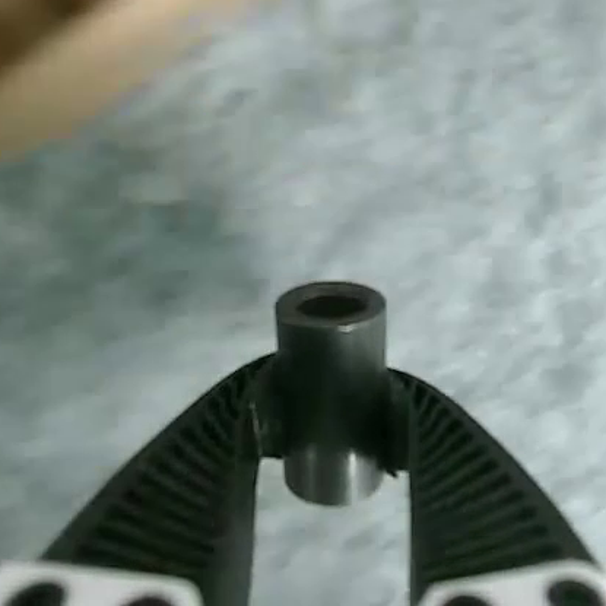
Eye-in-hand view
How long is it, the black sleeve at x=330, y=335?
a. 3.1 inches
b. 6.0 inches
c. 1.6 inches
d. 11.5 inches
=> c. 1.6 inches
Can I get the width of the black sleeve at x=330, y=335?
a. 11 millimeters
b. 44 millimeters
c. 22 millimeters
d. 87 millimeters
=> c. 22 millimeters
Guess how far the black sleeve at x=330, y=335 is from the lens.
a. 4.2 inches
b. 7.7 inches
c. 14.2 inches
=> a. 4.2 inches
